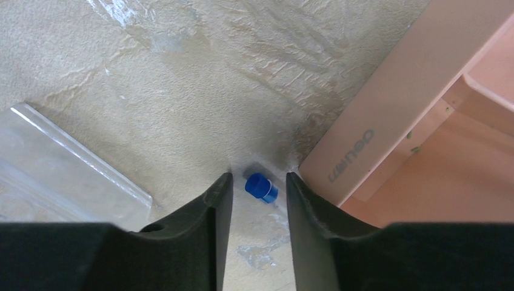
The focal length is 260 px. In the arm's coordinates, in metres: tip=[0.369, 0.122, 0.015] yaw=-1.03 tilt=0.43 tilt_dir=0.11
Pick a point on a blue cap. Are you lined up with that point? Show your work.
Blue cap: pixel (259, 187)
Going straight down, the gripper lands at: (259, 176)
Offset right in the image ~ 0.001 m
Offset up in the image ~ -0.005 m
Image right, in the arm's axes = (cos(yaw), sin(yaw)) = (cos(-1.03), sin(-1.03)) = (0.515, -0.857)
Image up, in the arm's axes = (-sin(yaw), cos(yaw)) = (0.857, 0.515)
Move = offset right * image right + offset up * image up = 0.001 * (0.515, -0.857) + (-0.005) * (0.857, 0.515) = (-0.004, -0.003) m
Goal = tip + move = (0.369, 0.122) + (-0.004, -0.003) = (0.365, 0.119) m
Distance to move = sqrt((-0.004)**2 + (-0.003)**2) = 0.005 m
Lined up (within 0.02 m)? 0.005 < 0.02, so yes
